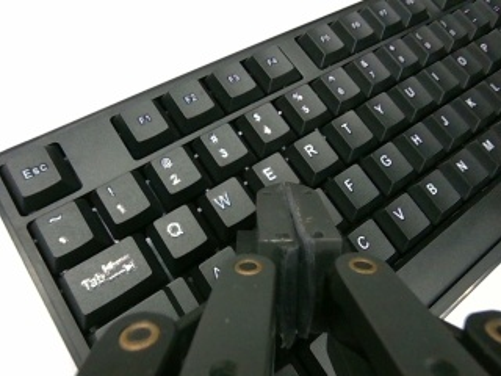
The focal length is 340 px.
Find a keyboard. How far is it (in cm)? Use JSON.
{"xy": [100, 160], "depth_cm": 11.4}
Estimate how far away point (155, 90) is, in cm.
12.6
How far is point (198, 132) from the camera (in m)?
0.124
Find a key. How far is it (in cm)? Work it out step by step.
Position in the image: (38, 176)
Opposite edges: (25, 149), (51, 201)
Span in pixels = √((51 − 25)² + (201 − 149)²) = 58 px
Real span ≈ 1.9 cm
Distance from the camera = focal length × real span ÷ span in pixels = 340 × 1.9 ÷ 58 = 11.1 cm
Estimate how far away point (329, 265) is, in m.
0.075
